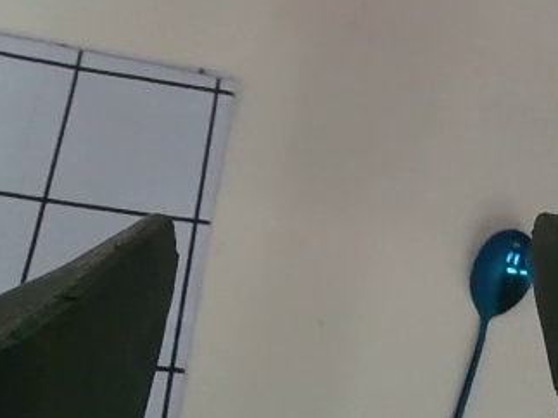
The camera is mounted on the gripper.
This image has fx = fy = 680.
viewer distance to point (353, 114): 43 cm.
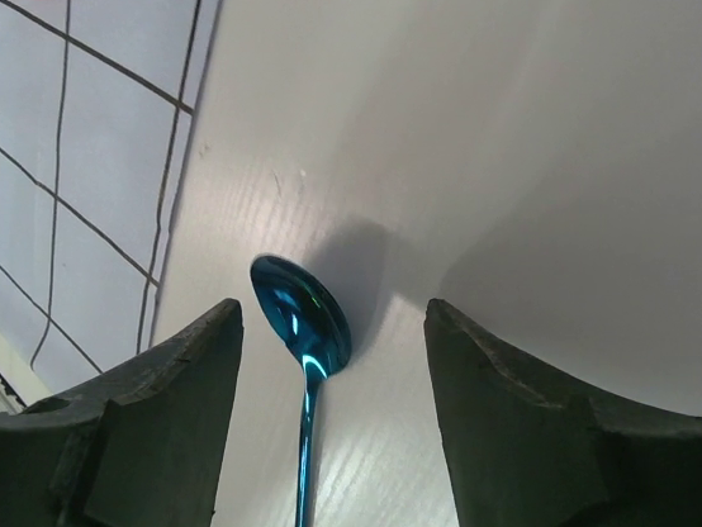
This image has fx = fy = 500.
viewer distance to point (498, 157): 13 cm.
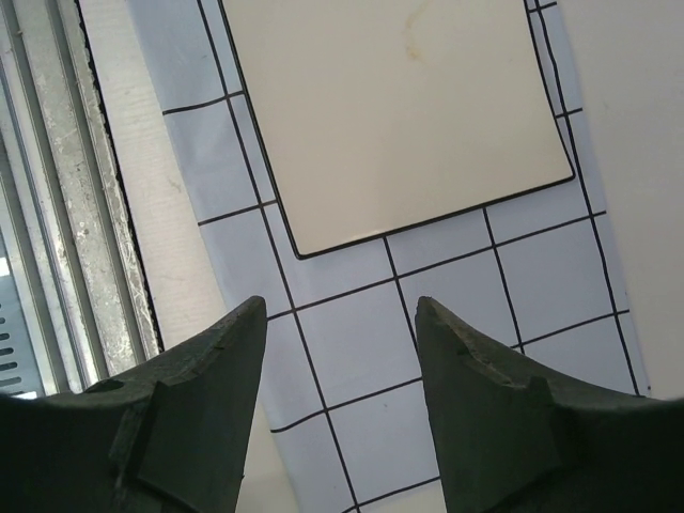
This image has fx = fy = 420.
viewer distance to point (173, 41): 30 cm.
